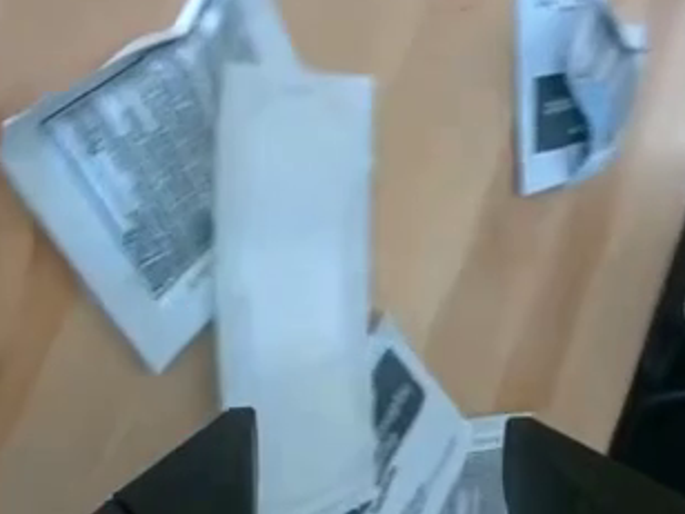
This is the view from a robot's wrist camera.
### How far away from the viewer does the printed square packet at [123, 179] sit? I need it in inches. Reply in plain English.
The depth at the printed square packet at [123, 179] is 4.3 inches.

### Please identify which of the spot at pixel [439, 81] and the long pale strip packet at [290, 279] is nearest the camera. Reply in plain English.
Of the long pale strip packet at [290, 279] and the spot at pixel [439, 81], the one nearer the lens is the long pale strip packet at [290, 279].

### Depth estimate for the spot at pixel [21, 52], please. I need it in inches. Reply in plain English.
The image puts the spot at pixel [21, 52] at a depth of 3.8 inches.

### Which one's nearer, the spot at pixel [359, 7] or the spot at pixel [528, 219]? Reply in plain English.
Depth-wise, of the spot at pixel [359, 7] and the spot at pixel [528, 219], the nearer is the spot at pixel [359, 7].

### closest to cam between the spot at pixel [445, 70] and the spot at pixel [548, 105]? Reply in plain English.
Between the spot at pixel [445, 70] and the spot at pixel [548, 105], the one that comes first in depth is the spot at pixel [445, 70].

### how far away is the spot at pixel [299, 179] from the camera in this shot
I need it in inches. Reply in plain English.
From where the picture was taken, the spot at pixel [299, 179] is about 5.3 inches away.

